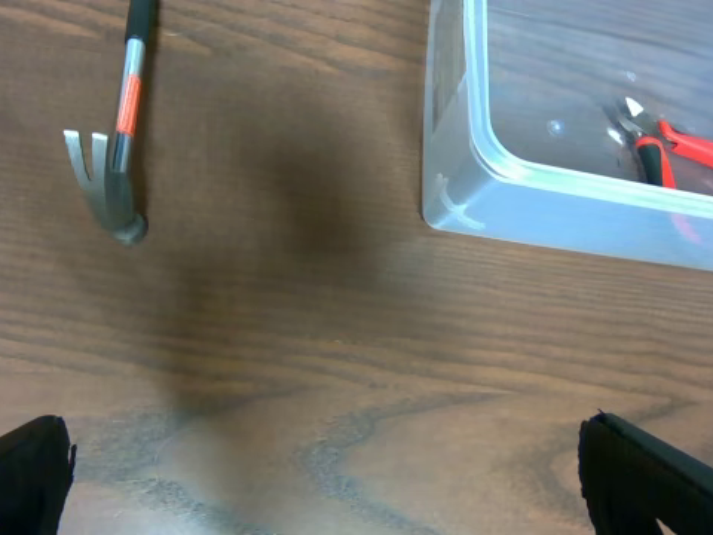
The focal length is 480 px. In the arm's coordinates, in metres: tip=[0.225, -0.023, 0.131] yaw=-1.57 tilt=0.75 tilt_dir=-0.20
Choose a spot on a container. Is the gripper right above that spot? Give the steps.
Container: pixel (535, 180)
Where the gripper would land: (284, 419)
Gap right in the picture ~ 0.082 m
Gap up in the picture ~ 0.086 m
Picture right, in the arm's axes = (cos(yaw), sin(yaw)) = (cos(-1.57), sin(-1.57)) = (0.001, -1.000)
Picture up, in the arm's axes = (-sin(yaw), cos(yaw)) = (1.000, 0.001)
Move = gap right * picture right + gap up * picture up = 0.082 * (0.001, -1.000) + 0.086 * (1.000, 0.001) = (0.086, -0.082) m
Target = tip + move = (0.225, -0.023) + (0.086, -0.082) = (0.311, -0.105) m
Length of the move = sqrt(0.086**2 + (-0.082)**2) = 0.119 m
Lined up (within 0.02 m)? 0.119 >= 0.02, so no
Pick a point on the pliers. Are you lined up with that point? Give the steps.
Pliers: pixel (651, 133)
Where the gripper would land: (284, 419)
Gap right in the picture ~ 0.232 m
Gap up in the picture ~ 0.180 m
Picture right, in the arm's axes = (cos(yaw), sin(yaw)) = (cos(-1.57), sin(-1.57)) = (0.001, -1.000)
Picture up, in the arm's axes = (-sin(yaw), cos(yaw)) = (1.000, 0.001)
Move = gap right * picture right + gap up * picture up = 0.232 * (0.001, -1.000) + 0.180 * (1.000, 0.001) = (0.180, -0.232) m
Target = tip + move = (0.225, -0.023) + (0.180, -0.232) = (0.405, -0.255) m
Length of the move = sqrt(0.180**2 + (-0.232)**2) = 0.294 m
Lined up (within 0.02 m)? 0.294 >= 0.02, so no
